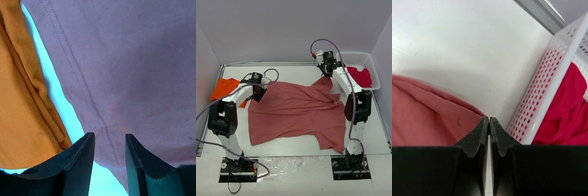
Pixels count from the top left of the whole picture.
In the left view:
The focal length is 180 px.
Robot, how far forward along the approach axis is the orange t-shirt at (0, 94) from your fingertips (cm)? roughly 5.5 cm
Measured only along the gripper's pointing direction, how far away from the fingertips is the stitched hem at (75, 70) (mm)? roughly 68 mm
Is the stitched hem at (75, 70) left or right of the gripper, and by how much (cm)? left by 3.5 cm
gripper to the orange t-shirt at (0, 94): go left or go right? left
